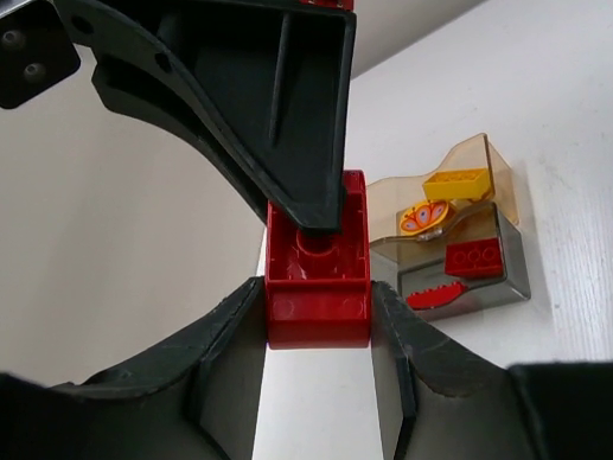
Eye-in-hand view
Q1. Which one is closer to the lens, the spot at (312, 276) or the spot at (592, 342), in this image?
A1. The spot at (312, 276).

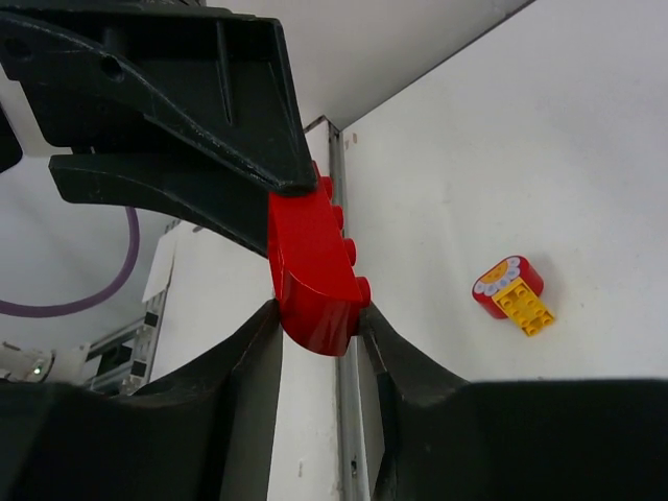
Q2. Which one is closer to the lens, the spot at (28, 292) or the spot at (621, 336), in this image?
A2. The spot at (621, 336).

